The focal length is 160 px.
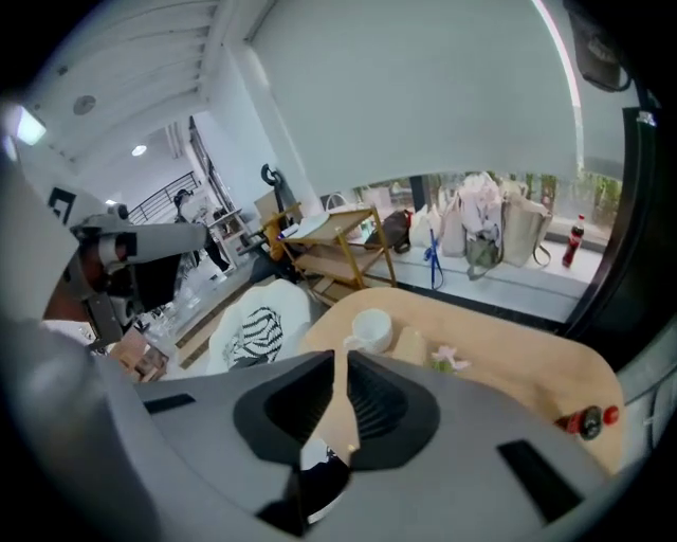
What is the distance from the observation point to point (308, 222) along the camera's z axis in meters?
0.910

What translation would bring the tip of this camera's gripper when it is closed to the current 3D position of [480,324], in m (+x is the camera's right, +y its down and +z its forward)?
(0.389, 0.089, 0.242)

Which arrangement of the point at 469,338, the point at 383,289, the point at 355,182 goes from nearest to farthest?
1. the point at 469,338
2. the point at 383,289
3. the point at 355,182

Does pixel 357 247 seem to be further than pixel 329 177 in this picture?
No

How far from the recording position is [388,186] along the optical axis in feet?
4.372

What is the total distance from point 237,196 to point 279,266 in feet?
6.862

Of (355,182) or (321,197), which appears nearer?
(355,182)

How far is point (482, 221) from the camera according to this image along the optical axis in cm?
52.4

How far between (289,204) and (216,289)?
5.699ft

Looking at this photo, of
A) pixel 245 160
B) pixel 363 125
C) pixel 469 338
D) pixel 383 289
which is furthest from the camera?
pixel 245 160

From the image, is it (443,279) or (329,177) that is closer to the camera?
(443,279)

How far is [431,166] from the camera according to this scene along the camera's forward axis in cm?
67.5

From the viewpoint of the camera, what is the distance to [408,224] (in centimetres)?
83.6

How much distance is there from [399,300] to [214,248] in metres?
2.862

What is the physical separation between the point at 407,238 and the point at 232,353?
133.5cm

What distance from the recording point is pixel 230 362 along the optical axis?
2.709 ft

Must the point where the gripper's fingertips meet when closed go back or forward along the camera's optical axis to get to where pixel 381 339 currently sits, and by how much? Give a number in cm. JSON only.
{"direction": "forward", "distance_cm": 25.4}

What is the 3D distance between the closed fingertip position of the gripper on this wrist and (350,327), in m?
0.434

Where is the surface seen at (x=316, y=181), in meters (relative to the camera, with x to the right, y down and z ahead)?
(-0.223, -0.801, 1.279)

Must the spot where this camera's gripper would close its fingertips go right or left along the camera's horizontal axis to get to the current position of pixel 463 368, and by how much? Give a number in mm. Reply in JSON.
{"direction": "right", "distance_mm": 296}

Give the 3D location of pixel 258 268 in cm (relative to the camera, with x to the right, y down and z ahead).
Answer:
(-75.1, -4.2, 134.0)

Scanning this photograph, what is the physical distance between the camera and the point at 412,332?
0.277 metres

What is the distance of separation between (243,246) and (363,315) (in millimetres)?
2649

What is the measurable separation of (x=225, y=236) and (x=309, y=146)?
6.207 ft

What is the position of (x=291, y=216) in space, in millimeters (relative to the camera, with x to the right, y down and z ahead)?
(-440, -490, 1306)

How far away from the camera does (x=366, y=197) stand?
1.553 metres

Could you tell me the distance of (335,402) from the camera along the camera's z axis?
0.338m
